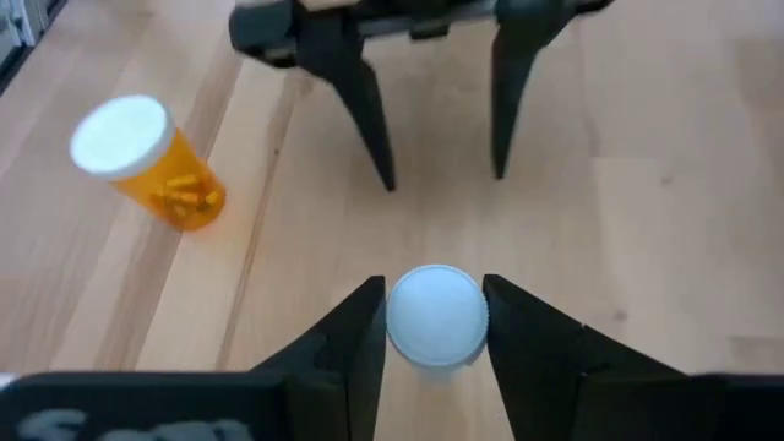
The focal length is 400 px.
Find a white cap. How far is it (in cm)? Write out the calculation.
Pixel: (435, 317)
Opposite edges: (437, 265), (437, 370)
Apparent size = 370 - 265 = 105 px
True size: about 2.6 cm
Distance = focal length * true size / apparent size = 400 * 2.6 / 105 = 9.9 cm
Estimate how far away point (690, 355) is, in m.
0.177
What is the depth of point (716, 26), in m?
0.265
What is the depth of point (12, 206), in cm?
24.7
